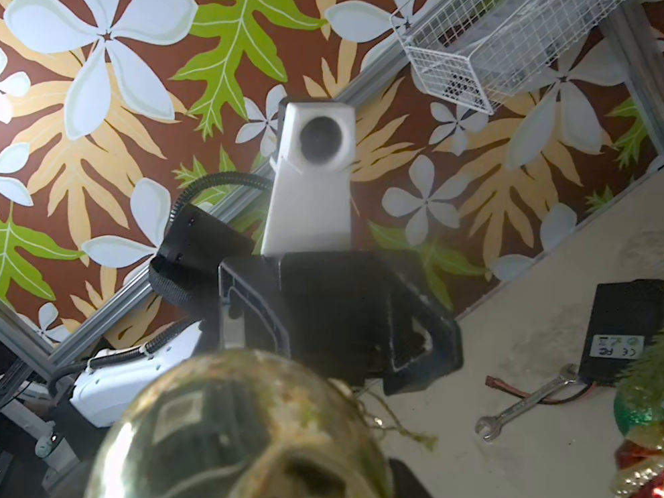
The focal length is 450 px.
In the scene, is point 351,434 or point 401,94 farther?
point 401,94

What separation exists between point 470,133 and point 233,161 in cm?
38.9

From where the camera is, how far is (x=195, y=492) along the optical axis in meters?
0.063

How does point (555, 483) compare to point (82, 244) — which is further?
point (82, 244)

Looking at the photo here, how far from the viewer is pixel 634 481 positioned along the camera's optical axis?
0.259 metres

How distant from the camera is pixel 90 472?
8.1 cm

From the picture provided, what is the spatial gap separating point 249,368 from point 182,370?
0.49 inches

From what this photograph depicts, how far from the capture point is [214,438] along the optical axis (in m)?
0.067

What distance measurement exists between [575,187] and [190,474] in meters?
0.930

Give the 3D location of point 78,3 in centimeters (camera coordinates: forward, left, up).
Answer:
(55.5, 35.0, 31.9)

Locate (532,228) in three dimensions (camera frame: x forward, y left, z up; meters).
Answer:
(0.888, -0.338, 0.035)

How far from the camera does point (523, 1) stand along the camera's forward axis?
66.3 cm

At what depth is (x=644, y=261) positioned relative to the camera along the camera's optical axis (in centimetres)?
73.1

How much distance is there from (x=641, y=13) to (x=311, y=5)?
492 mm

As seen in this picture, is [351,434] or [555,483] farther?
[555,483]

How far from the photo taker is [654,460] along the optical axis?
25.0 centimetres

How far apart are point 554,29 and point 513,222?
350 mm

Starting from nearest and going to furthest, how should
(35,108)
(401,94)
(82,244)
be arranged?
(35,108) → (82,244) → (401,94)

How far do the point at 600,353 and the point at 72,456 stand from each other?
129.8cm

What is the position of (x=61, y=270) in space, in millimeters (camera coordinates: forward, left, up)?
(665, 441, -34)

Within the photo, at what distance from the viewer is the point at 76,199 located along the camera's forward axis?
2.090ft

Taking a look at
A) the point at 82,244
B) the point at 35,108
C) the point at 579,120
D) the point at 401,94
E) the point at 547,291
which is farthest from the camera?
the point at 579,120

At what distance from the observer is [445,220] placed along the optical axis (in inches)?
32.98
